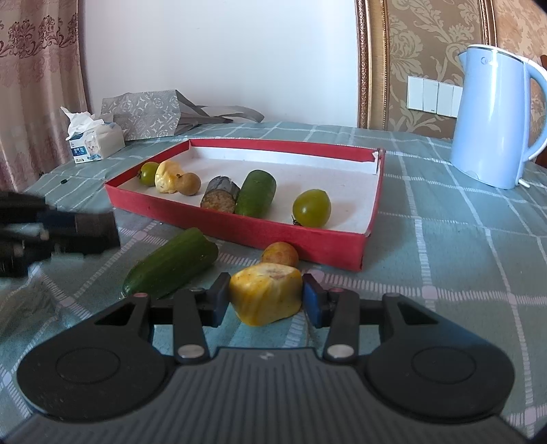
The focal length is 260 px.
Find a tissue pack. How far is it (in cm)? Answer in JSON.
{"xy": [96, 143], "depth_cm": 49.3}
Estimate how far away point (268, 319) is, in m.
0.125
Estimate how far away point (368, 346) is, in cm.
12.6
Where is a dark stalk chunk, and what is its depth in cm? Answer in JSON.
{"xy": [219, 197], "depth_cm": 23.8}
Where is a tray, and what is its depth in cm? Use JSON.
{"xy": [246, 230], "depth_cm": 20.1}
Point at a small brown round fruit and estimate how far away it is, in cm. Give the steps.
Position in the image: (280, 254)
Opposite edges: (263, 250), (298, 256)
Size in the image = sqrt((298 - 263)^2 + (256 - 250)^2) = 36 px
Physical size ≈ 2.5 cm
Depth = focal length * physical size / size in the image = 260 * 2.5 / 36 = 18.1 cm
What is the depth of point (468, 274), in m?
0.161
